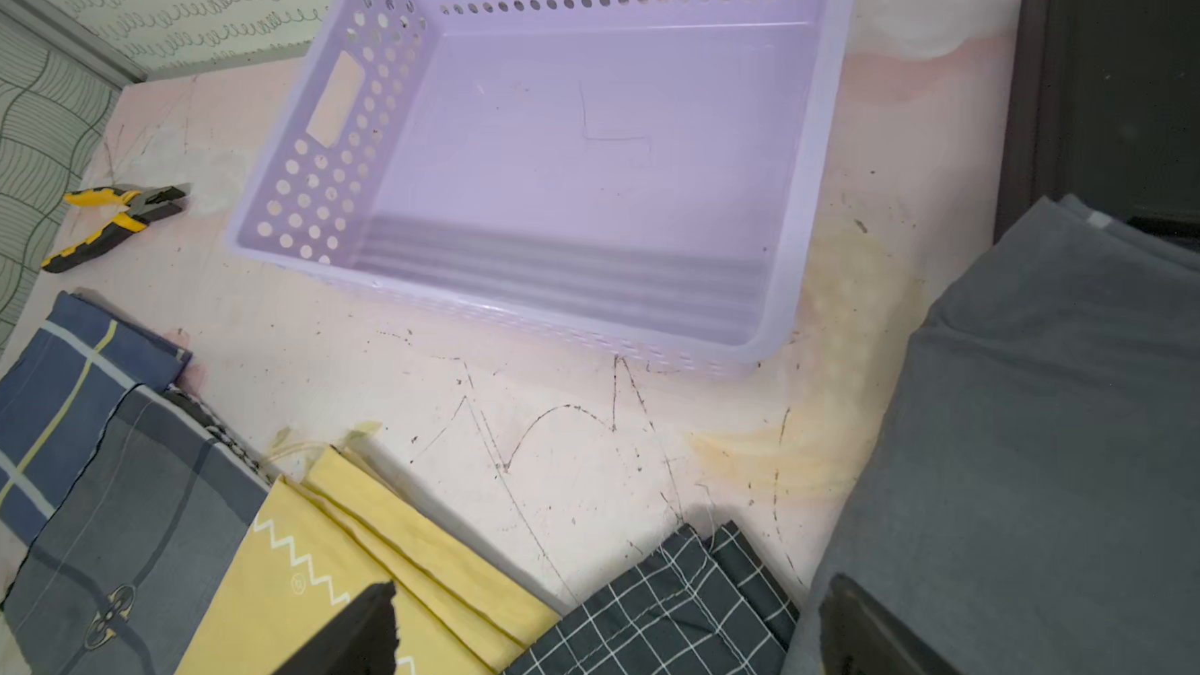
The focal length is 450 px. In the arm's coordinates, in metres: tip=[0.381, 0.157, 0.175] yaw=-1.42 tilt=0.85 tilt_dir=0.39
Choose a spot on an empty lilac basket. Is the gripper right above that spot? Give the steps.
Empty lilac basket: at (591, 146)
Going straight down, the gripper lands at: (680, 561)
Offset right in the image ≈ -0.050 m
Offset up in the image ≈ 0.253 m
Image right, in the arm's axes = (cos(yaw), sin(yaw)) = (cos(-1.42), sin(-1.42)) = (0.150, -0.989)
Image up, in the arm's axes = (-sin(yaw), cos(yaw)) = (0.989, 0.150)
Move = offset right * image right + offset up * image up = -0.050 * (0.150, -0.989) + 0.253 * (0.989, 0.150) = (0.243, 0.087) m
New position = tip + move = (0.381, 0.157) + (0.243, 0.087) = (0.624, 0.244) m
Distance to move = sqrt(0.243^2 + 0.087^2) = 0.258 m
Lined up (within 0.02 m)? 0.258 >= 0.02, so no
